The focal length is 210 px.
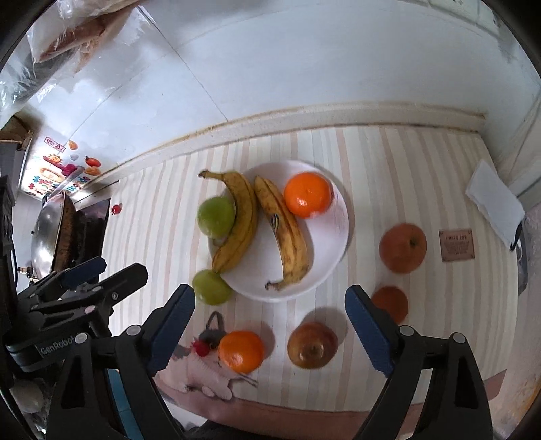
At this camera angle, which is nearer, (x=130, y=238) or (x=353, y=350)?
(x=353, y=350)

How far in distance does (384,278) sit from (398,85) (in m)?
0.307

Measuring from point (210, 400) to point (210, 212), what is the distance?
12.87 inches

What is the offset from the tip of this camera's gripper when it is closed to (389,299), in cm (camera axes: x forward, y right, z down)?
(7.4, 13.8, 4.4)

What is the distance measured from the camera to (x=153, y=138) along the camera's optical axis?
1.267 feet

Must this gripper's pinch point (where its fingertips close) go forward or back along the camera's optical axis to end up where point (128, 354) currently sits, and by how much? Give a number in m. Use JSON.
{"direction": "back", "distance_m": 0.077}

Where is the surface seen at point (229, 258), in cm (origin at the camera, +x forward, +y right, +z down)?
(28.1, -5.4, 3.9)

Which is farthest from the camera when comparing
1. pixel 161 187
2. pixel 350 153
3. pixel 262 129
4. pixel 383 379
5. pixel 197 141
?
pixel 161 187

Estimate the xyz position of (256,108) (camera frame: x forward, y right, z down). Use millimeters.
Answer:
(327, -22, -215)

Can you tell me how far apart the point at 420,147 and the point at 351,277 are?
262 millimetres

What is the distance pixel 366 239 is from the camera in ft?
0.897

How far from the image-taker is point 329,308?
0.264 meters

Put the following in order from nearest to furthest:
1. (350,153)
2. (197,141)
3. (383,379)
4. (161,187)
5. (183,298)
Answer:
(183,298) < (383,379) < (350,153) < (197,141) < (161,187)

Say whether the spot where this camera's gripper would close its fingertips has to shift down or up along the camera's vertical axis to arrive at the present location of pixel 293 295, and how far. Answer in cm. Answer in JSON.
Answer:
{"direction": "down", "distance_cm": 4.7}

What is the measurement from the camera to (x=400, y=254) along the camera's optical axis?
0.205m

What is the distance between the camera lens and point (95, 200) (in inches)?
21.85

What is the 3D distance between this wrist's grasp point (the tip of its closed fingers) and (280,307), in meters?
0.173

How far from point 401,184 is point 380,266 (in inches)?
5.30

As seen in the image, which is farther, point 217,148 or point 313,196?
point 217,148

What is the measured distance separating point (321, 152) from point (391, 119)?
0.512 ft

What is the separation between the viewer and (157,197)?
428 millimetres

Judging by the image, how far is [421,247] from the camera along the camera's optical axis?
0.193 m

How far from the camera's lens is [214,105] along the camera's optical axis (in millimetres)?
315

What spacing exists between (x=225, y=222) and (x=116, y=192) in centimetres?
47.1

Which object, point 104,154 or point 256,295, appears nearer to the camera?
point 256,295

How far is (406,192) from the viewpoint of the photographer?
0.269 metres

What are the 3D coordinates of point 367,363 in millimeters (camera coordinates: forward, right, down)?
(223, 138, 185)
